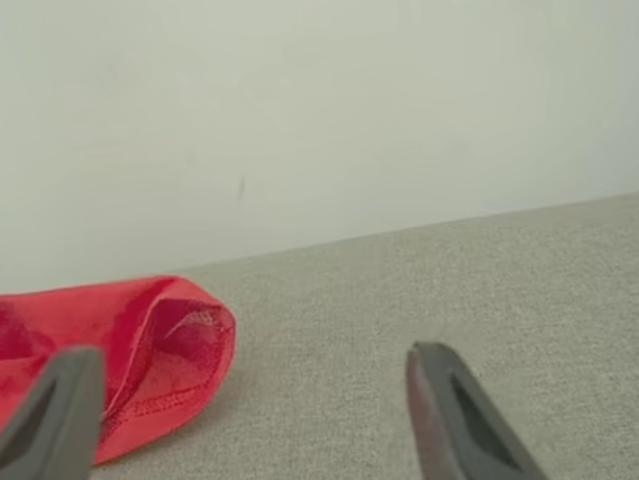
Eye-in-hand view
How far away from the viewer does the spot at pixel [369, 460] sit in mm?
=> The spot at pixel [369, 460] sits about 272 mm away.
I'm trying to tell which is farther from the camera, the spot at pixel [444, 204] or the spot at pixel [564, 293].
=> The spot at pixel [444, 204], it's more distant.
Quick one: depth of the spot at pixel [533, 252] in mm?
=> Depth: 402 mm.
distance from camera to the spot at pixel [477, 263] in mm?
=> Depth: 404 mm.
